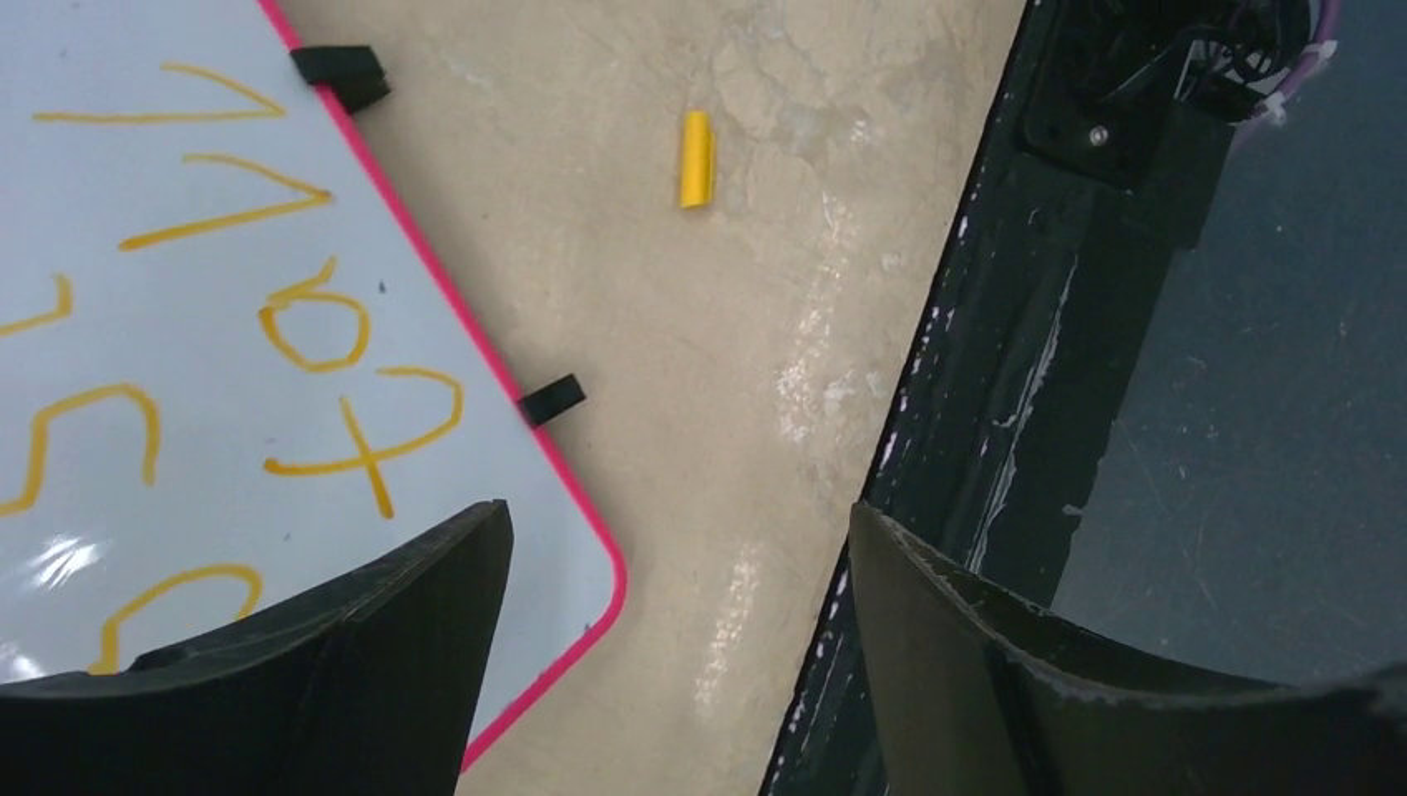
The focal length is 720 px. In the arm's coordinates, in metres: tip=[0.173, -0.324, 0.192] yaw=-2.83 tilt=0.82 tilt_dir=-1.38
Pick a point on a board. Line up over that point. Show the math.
Board: pixel (165, 383)
Spot straight below the gripper: (640, 443)
Gap right in the image: about -0.150 m
Gap up in the image: about 0.026 m
Image right, in the arm's axes = (cos(yaw), sin(yaw)) = (cos(-2.83), sin(-2.83)) = (-0.952, -0.307)
Image up, in the arm's axes = (-sin(yaw), cos(yaw)) = (0.307, -0.952)
Move = gap right * image right + gap up * image up = -0.150 * (-0.952, -0.307) + 0.026 * (0.307, -0.952) = (0.151, 0.021) m
Goal = tip + move = (0.173, -0.324) + (0.151, 0.021) = (0.324, -0.303) m
Distance to move = sqrt(0.151^2 + 0.021^2) = 0.152 m
Lined up already (within 0.02 m)? 0.152 >= 0.02, so no
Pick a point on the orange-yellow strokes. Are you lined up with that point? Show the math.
Orange-yellow strokes: pixel (365, 327)
Spot straight below the gripper: (640, 443)
Gap right in the image: about -0.102 m
Gap up in the image: about 0.048 m
Image right, in the arm's axes = (cos(yaw), sin(yaw)) = (cos(-2.83), sin(-2.83)) = (-0.952, -0.307)
Image up, in the arm's axes = (-sin(yaw), cos(yaw)) = (0.307, -0.952)
Move = gap right * image right + gap up * image up = -0.102 * (-0.952, -0.307) + 0.048 * (0.307, -0.952) = (0.112, -0.014) m
Goal = tip + move = (0.173, -0.324) + (0.112, -0.014) = (0.285, -0.338) m
Distance to move = sqrt(0.112^2 + (-0.014)^2) = 0.113 m
Lined up (within 0.02 m)? 0.113 >= 0.02, so no
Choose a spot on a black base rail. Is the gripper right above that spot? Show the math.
Black base rail: pixel (996, 415)
Spot straight below the gripper: (640, 443)
Gap right in the image: about 0.176 m
Gap up in the image: about 0.014 m
Image right, in the arm's axes = (cos(yaw), sin(yaw)) = (cos(-2.83), sin(-2.83)) = (-0.952, -0.307)
Image up, in the arm's axes = (-sin(yaw), cos(yaw)) = (0.307, -0.952)
Move = gap right * image right + gap up * image up = 0.176 * (-0.952, -0.307) + 0.014 * (0.307, -0.952) = (-0.163, -0.067) m
Goal = tip + move = (0.173, -0.324) + (-0.163, -0.067) = (0.010, -0.391) m
Distance to move = sqrt((-0.163)^2 + (-0.067)^2) = 0.176 m
Lined up (within 0.02 m)? 0.176 >= 0.02, so no
